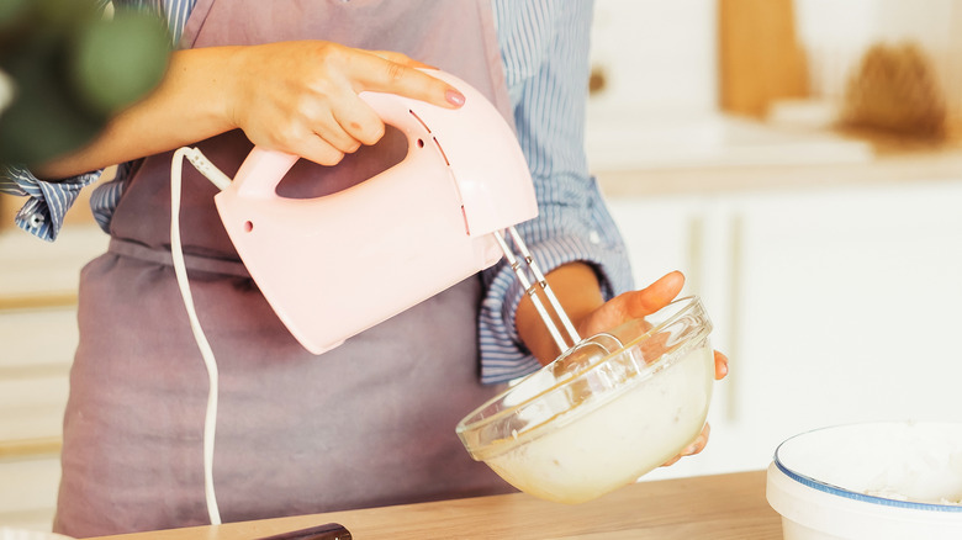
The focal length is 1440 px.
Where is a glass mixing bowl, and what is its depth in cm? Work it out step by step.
Pixel: (602, 408)
Opposite edges: (491, 467), (711, 349)
Apparent size = √((711 − 491)² + (467 − 349)²) = 250 px
Real size ≈ 15.2 cm
Distance from the camera = focal length × real size / apparent size = 1440 × 15.2 / 250 = 87.6 cm
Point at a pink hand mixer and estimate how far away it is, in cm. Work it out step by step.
Pixel: (387, 222)
Opposite edges: (249, 269), (530, 178)
Apparent size = √((530 − 249)² + (269 − 178)²) = 295 px
Real size ≈ 19.4 cm
Distance from the camera = focal length × real size / apparent size = 1440 × 19.4 / 295 = 94.7 cm
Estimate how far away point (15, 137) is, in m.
0.494
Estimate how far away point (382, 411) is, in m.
1.209
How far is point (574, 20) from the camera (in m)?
1.256
